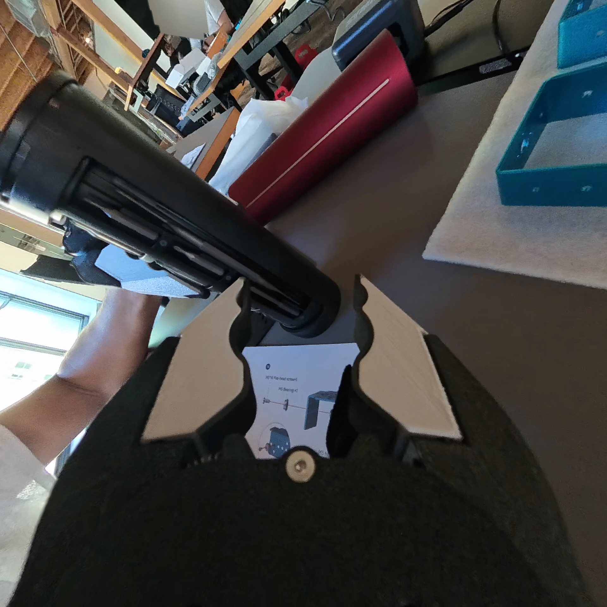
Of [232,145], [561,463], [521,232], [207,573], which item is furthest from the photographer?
[232,145]

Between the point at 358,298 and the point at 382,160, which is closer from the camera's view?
the point at 358,298

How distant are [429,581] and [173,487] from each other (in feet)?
0.148

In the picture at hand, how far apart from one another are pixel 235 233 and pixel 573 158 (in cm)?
17.7

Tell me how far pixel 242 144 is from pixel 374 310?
0.326 meters

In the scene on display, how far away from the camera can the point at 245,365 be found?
3.13 inches

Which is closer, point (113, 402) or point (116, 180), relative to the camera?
point (113, 402)

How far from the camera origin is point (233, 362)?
80mm

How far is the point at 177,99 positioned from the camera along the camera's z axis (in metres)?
3.129

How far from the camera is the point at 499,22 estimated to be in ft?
0.664

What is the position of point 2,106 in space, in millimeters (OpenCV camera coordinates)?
(-5429, -3563, 4596)

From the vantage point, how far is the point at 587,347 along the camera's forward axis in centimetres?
10.4

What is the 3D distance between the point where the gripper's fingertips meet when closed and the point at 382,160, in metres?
0.155

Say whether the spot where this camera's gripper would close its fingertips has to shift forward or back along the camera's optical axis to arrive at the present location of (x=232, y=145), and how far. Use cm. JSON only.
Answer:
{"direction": "forward", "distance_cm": 19.3}

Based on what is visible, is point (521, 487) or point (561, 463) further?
point (561, 463)

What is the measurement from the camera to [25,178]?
8.7 centimetres

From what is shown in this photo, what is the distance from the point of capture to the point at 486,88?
0.610 ft

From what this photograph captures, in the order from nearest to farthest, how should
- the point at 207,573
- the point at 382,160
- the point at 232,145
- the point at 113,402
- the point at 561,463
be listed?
the point at 207,573
the point at 113,402
the point at 561,463
the point at 382,160
the point at 232,145

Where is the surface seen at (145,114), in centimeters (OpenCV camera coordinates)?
(-222.2, -265.8, 359.0)

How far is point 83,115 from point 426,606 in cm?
15.4

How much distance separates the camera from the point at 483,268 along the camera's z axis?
0.142 metres

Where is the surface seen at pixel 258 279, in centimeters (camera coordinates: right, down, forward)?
(-2.7, -1.4, 15.1)

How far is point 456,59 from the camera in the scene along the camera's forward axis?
21.7 cm

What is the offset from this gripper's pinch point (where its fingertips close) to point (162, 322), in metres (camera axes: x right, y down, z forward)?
(-0.246, 0.049, 0.293)

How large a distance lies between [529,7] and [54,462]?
267.1cm

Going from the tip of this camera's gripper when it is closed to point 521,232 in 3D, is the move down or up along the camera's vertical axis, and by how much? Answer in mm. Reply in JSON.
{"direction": "up", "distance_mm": 22}

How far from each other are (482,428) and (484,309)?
0.303ft
